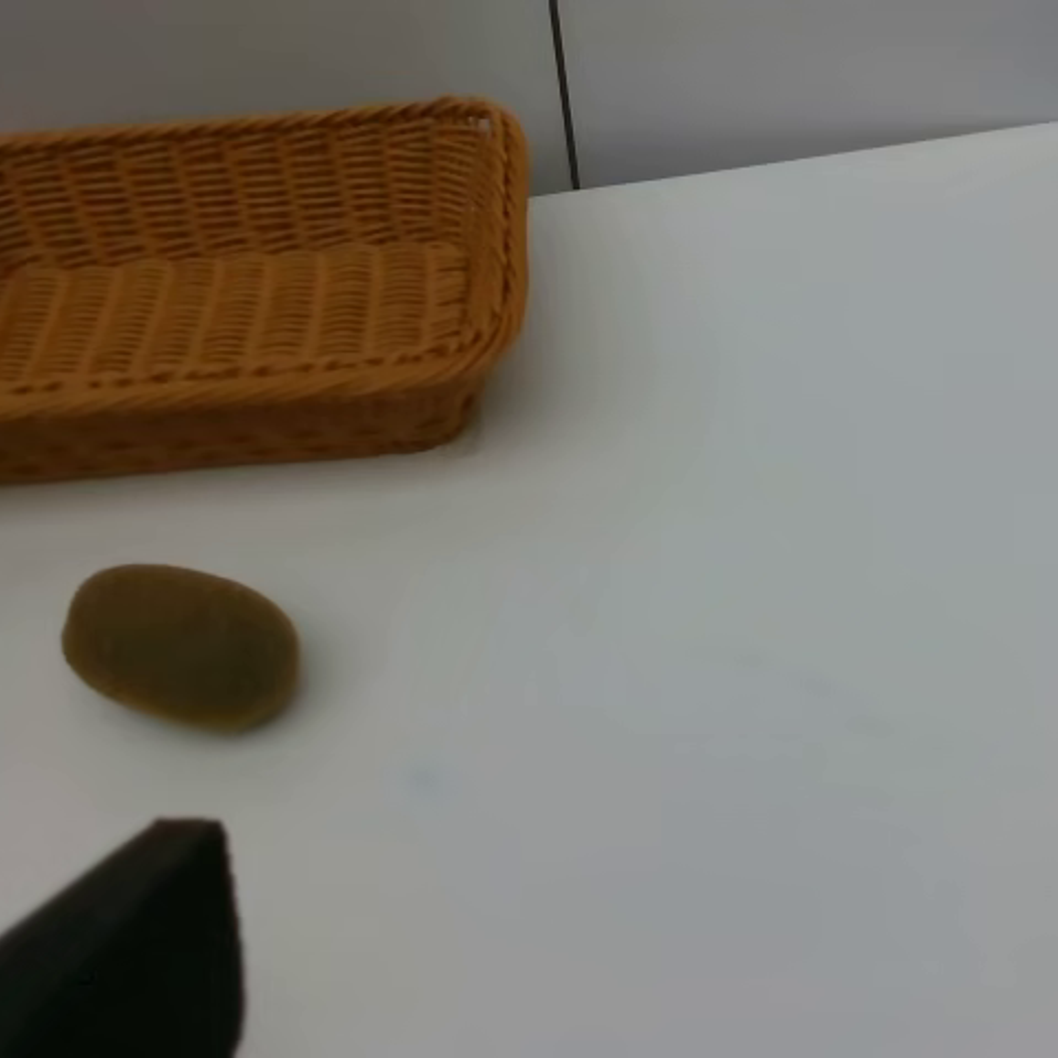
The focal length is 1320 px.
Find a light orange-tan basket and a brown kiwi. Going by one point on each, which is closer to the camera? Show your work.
Light orange-tan basket: at (221, 411), depth: about 50.2 cm
Brown kiwi: at (179, 642), depth: about 43.0 cm
Compare the depths: 43.0 < 50.2
Closer to the camera: brown kiwi
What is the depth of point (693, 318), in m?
0.60
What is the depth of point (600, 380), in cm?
57.5
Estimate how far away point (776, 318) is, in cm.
59.6
